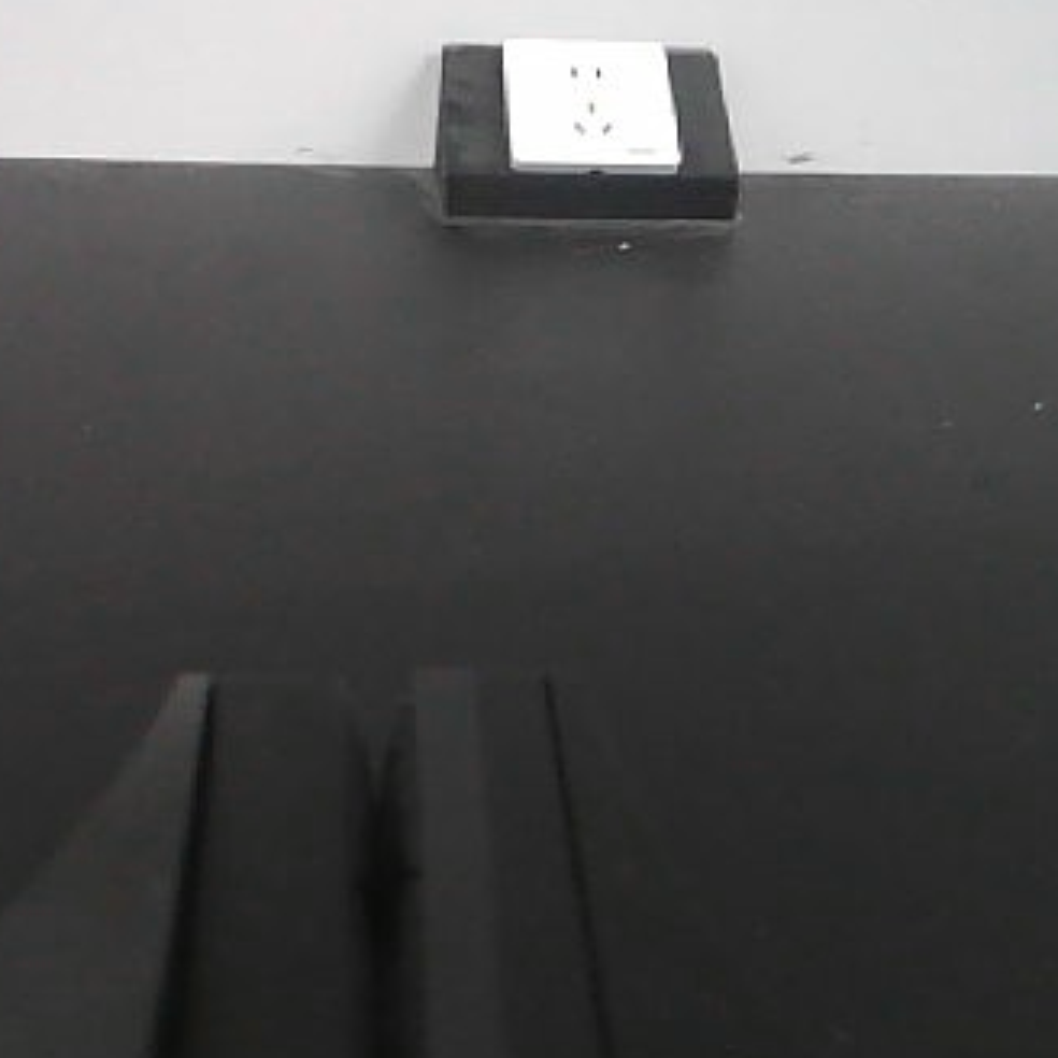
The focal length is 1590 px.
What's the z-distance of the outlet box near <591, 104> from the camera?
=> Its depth is about 80.4 cm.
Grasp planning: width of the outlet box near <591, 104>?
=> Close to 8.4 cm.
